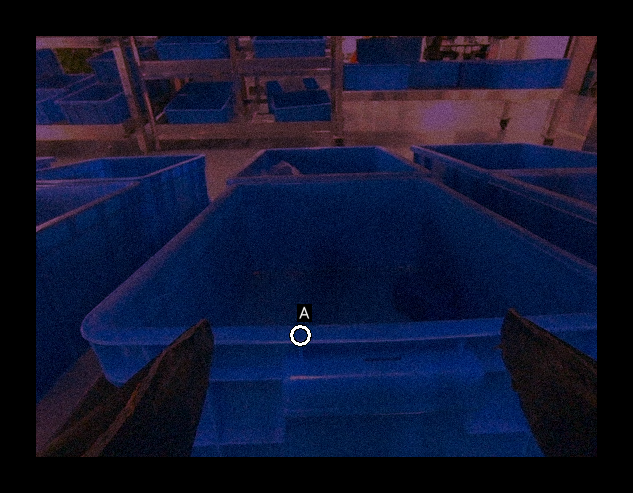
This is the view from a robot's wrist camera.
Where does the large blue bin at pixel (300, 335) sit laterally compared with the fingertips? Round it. 2 centimeters left
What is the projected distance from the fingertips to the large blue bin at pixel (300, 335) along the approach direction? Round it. 5 centimeters
